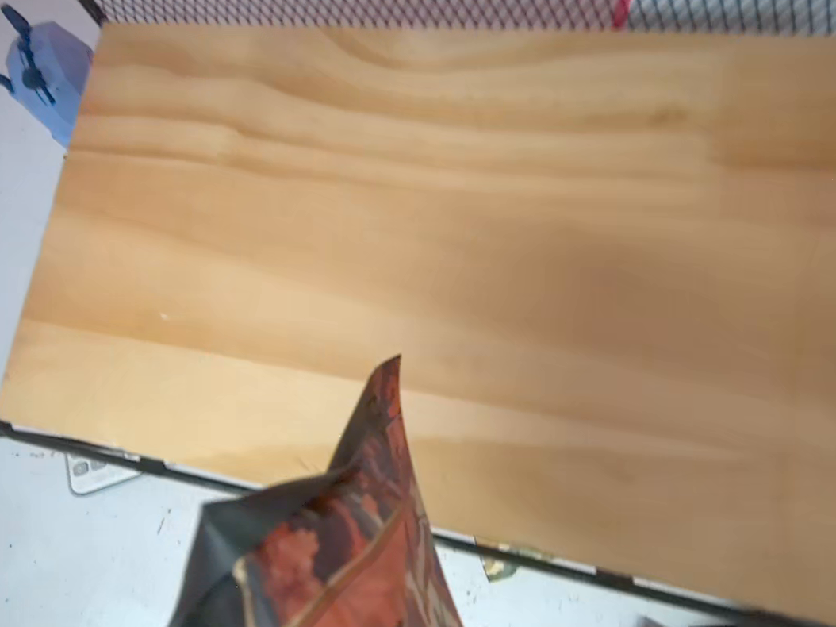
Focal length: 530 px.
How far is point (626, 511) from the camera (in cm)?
14.4
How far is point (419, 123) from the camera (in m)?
0.178
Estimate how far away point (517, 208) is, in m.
0.167
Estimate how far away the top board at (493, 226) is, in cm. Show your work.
Physical size ≈ 15.2 cm
Edge pixels: (472, 534), (507, 32)
Apparent size = sqrt((507 - 472)^2 + (534 - 32)^2) = 503 px
Distance = focal length * physical size / apparent size = 530 * 15.2 / 503 = 16.0 cm
